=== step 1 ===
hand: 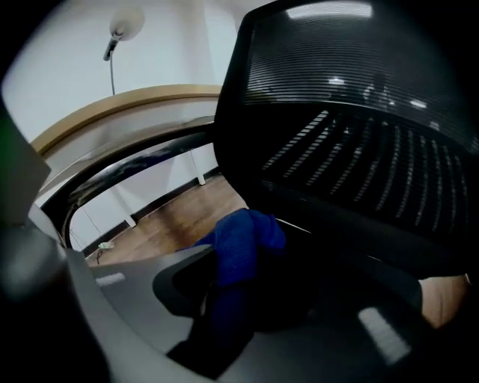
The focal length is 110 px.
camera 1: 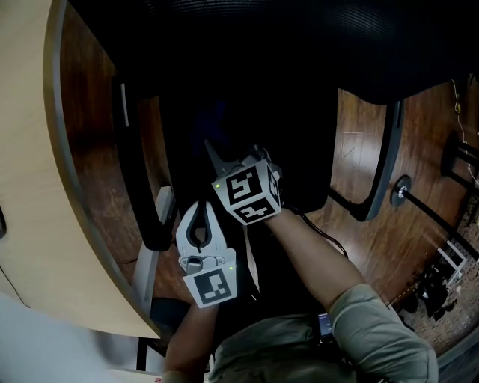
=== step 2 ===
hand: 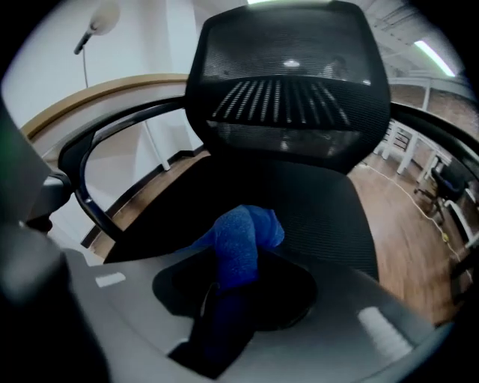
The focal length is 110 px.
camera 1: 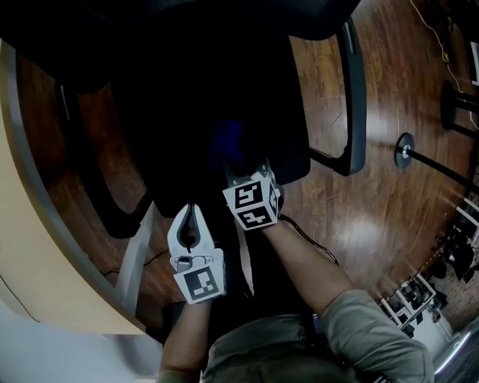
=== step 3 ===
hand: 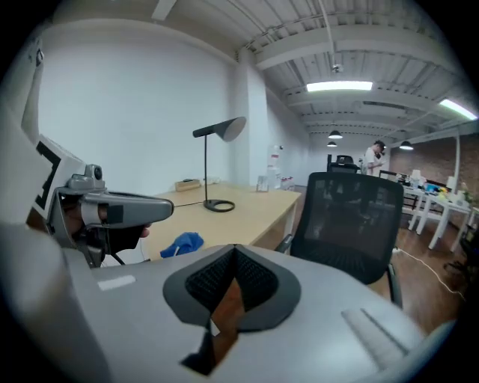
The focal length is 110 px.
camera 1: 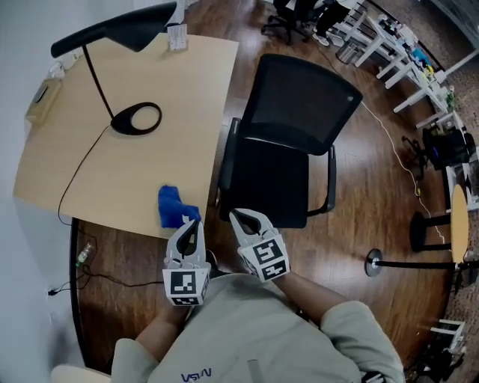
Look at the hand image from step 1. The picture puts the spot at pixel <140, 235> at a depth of 78 centimetres.
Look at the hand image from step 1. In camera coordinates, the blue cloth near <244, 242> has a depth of 9 centimetres.
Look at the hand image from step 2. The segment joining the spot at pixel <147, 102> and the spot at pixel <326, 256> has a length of 44 centimetres.
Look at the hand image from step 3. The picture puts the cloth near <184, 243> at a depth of 27 centimetres.
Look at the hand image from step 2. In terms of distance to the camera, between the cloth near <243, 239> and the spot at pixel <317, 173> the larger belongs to the spot at pixel <317, 173>.
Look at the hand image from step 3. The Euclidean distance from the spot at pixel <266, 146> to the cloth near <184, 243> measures 192 centimetres.
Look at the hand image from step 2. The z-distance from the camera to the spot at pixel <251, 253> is 8 centimetres.
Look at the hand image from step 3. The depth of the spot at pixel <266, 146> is 184 centimetres.
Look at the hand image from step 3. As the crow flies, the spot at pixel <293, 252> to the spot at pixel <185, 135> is 139 centimetres.
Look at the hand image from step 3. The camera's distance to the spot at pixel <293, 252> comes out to 52 centimetres.
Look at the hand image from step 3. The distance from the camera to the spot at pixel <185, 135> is 110 centimetres.
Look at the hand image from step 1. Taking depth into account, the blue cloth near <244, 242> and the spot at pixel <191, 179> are 139 centimetres apart.
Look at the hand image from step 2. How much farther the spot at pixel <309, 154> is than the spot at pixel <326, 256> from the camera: 13 centimetres.
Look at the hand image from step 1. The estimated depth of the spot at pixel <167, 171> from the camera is 108 centimetres.
